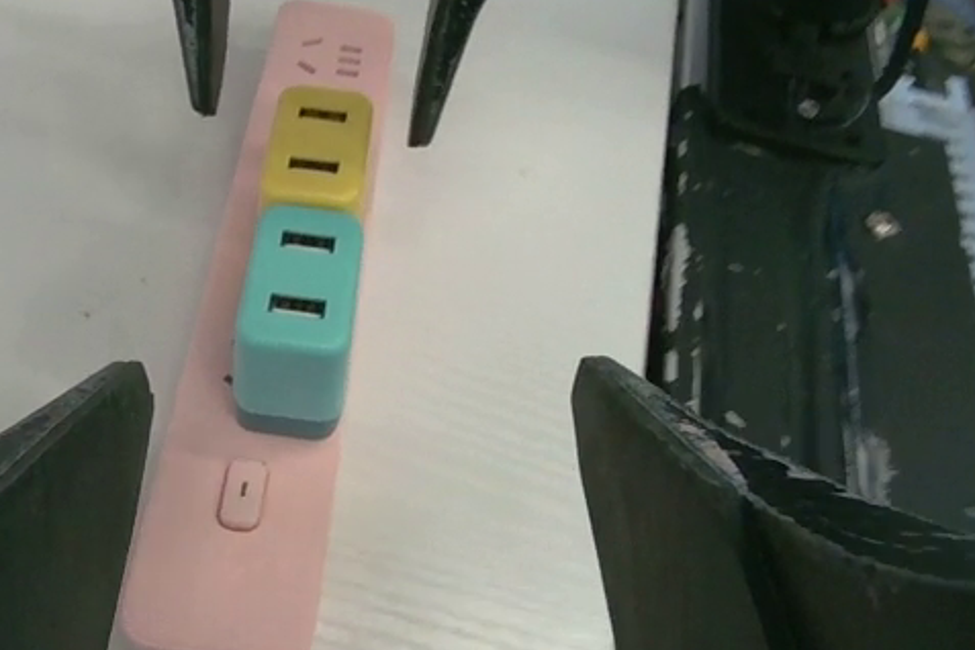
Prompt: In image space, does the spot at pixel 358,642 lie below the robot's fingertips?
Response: yes

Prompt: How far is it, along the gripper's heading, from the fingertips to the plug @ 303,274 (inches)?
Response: approx. 1.8 in

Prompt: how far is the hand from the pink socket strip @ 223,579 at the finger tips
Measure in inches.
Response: approx. 3.3 in

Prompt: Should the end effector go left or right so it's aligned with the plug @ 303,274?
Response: left

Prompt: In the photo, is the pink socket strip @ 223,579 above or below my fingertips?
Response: below

